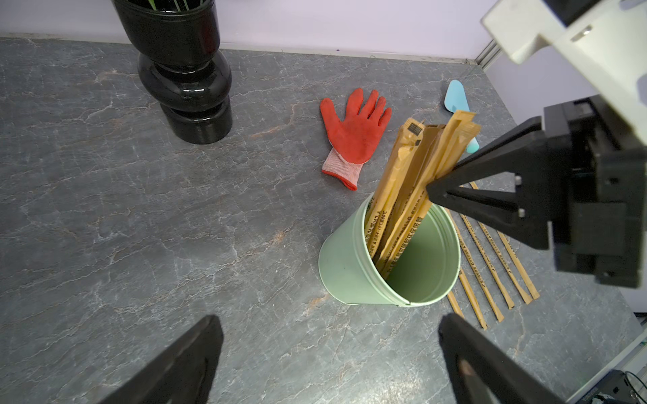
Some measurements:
Is the mint-green cup still farther away than 0.055 m along the line the tool tip is pointing? Return a boolean.
true
Test item: indicate whether the red glove is located left or right of the gripper. Answer in a sentence.
To bring the tool in line with the red glove, nudge it right.
Along the approach direction, how far is the red glove past the fingertips (m)? Answer in a sentence.
Along the tool axis, the red glove sits beyond the tool tip by 0.376 m.
